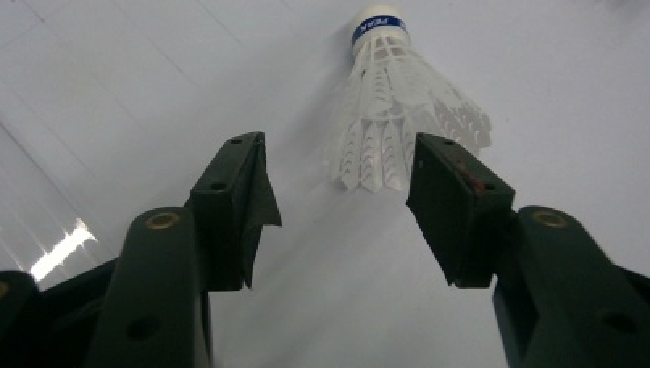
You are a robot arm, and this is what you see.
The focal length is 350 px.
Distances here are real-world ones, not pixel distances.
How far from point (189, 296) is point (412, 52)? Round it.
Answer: 12 centimetres
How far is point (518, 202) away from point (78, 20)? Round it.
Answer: 22 centimetres
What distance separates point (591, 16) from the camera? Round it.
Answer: 19 centimetres
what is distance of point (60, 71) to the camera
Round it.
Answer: 16 centimetres
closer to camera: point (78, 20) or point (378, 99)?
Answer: point (378, 99)
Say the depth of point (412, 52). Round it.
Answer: 13 centimetres
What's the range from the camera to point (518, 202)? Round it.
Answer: 16 centimetres
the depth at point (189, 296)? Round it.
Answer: 6 centimetres
